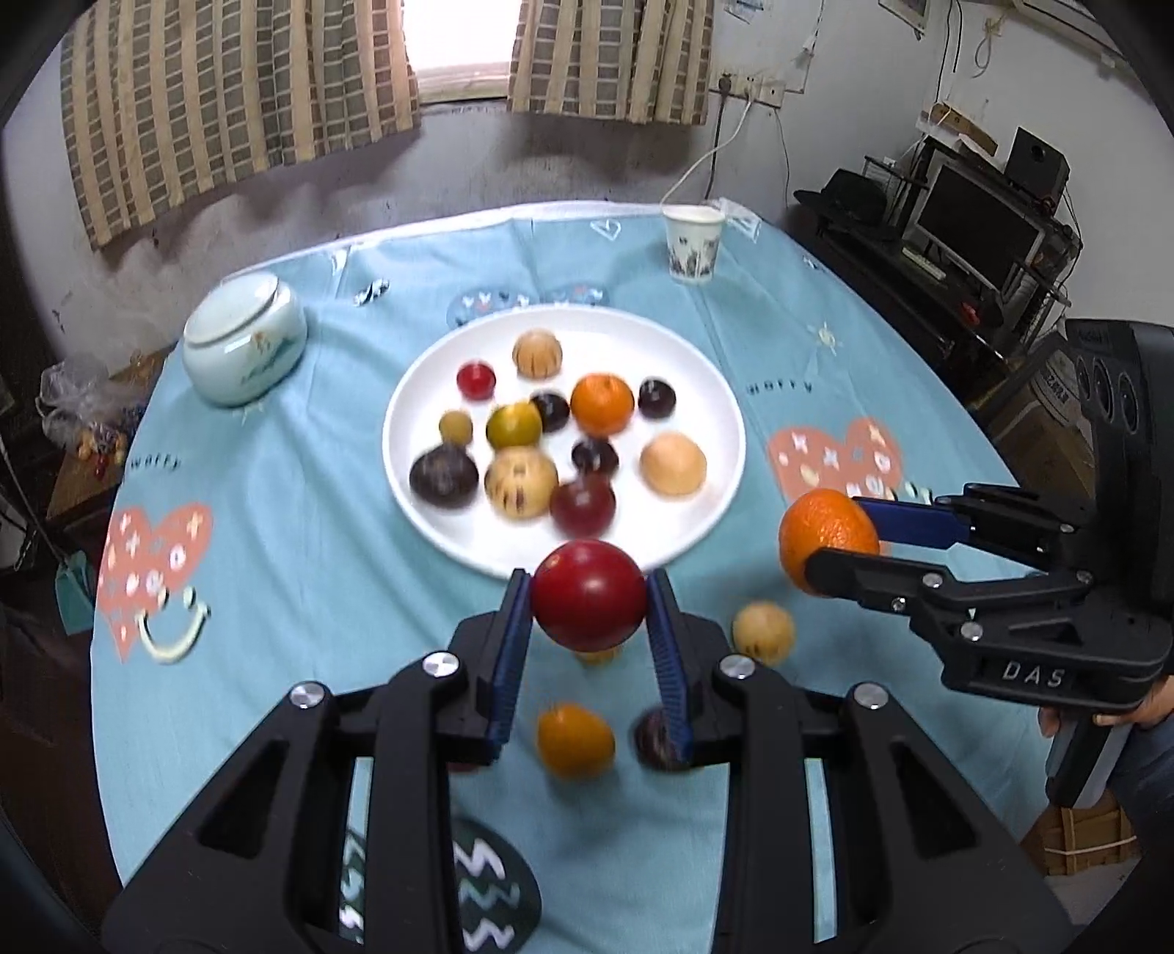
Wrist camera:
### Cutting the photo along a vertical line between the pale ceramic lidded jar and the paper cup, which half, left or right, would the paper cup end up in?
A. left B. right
B.

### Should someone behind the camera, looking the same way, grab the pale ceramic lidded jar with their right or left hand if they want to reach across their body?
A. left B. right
B.

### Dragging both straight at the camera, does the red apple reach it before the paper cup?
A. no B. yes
B.

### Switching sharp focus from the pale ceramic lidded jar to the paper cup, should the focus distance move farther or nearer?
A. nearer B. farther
B.

